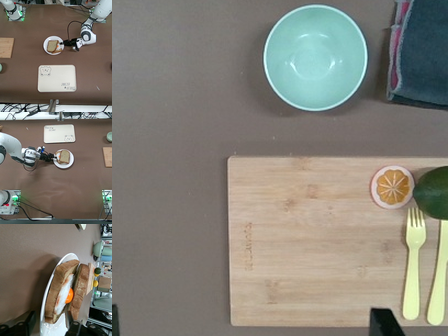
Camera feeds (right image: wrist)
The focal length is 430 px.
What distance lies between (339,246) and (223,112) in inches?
9.35

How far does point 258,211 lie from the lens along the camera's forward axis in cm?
56.7

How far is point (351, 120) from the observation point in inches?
22.02

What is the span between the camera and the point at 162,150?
0.57m

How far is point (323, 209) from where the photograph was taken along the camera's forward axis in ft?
1.86

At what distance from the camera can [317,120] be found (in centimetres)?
55.9

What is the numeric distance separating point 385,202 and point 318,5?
261mm

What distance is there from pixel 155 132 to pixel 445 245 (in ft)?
1.37

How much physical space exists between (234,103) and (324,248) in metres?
0.23

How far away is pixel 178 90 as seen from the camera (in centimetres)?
55.3

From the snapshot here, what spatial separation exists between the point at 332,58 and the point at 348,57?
0.02 meters

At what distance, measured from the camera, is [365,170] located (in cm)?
55.7

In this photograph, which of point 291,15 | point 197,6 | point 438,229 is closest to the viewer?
point 291,15

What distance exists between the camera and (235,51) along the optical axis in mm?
544

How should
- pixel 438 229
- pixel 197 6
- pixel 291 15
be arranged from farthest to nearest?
pixel 438 229 > pixel 197 6 > pixel 291 15

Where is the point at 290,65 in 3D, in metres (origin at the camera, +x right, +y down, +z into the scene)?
(0.013, -0.129, 0.531)

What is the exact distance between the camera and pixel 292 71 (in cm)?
53.3

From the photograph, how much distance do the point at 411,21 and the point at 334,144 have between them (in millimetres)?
179

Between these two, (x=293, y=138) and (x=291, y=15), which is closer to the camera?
(x=291, y=15)

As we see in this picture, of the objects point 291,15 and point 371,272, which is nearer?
point 291,15

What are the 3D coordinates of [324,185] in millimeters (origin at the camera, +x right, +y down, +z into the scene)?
(58, 24, 561)

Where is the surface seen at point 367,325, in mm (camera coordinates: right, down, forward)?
(123, 222, 599)

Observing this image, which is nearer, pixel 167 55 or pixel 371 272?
pixel 167 55
